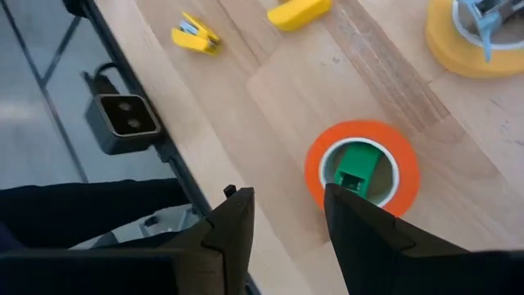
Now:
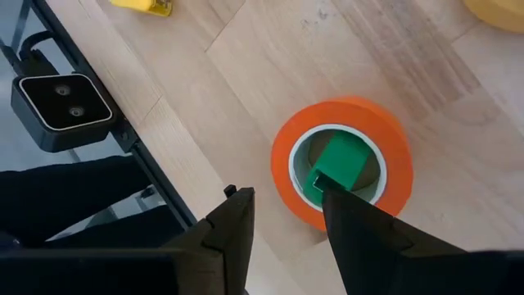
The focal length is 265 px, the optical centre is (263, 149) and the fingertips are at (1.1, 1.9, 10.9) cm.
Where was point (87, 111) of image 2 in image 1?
[140, 124]
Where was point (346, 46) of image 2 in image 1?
[353, 83]
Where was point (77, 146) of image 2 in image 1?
[127, 152]
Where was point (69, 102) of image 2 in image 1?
[128, 116]
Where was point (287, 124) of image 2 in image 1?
[318, 139]
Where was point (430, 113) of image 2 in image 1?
[416, 133]
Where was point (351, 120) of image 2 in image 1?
[368, 133]
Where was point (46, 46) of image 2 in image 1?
[110, 72]
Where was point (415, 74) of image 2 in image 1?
[403, 104]
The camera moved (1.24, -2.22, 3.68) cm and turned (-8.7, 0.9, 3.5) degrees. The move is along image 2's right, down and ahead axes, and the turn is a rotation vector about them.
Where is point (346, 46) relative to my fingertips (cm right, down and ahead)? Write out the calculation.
Match in image 1: (353, 83)
Lens distortion: small
With the camera's turn undone = (353, 83) rotated by (8.7, -0.9, -3.5) degrees = (347, 33)
Shift in y = 33 - 46 = -13 px
Pixels from centre = 33 - 149 = -116 px
Depth = (focal length · move down - pixels from centre · move ahead) / shift = (265 · (-2.22) - (-116) · 3.68) / (-13) = (-588.3 - (-426.88)) / (-13) = -161.42 / (-13) = 12.4 cm
Right of the camera = (x - centre x) · depth / focal length = (346 - 263) · 12.4 / 265 = 3.9 cm
Down from the camera = (y - centre y) · depth / focal length = (46 - 149) · 12.4 / 265 = -4.8 cm
From the fingertips = (right, down, depth) - fingertips = (3.9, -4.8, 12.4) - (1.1, 1.9, 10.9) = (2.8, -6.7, 1.5) cm
Between the fingers? no
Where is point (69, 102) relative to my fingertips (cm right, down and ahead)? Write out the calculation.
Match in image 1: (128, 116)
Lens distortion: small
With the camera's turn undone = (128, 116) rotated by (8.7, -0.9, -3.5) degrees = (116, 82)
Shift in x = 116 - 69 = 47 px
Pixels from centre = 116 - 263 = -147 px
Depth = (focal length · move right - pixels from centre · move ahead) / shift = (265 · 1.24 - (-147) · 3.68) / 47 = (328.6 - (-540.96)) / 47 = 869.56 / 47 = 18.5 cm
Right of the camera ≈ -13.7 cm
Down from the camera ≈ -3.3 cm
From the fingertips = (right, down, depth) - fingertips = (-13.7, -3.3, 18.5) - (1.1, 1.9, 10.9) = (-14.8, -5.2, 7.6) cm
Between the fingers? no
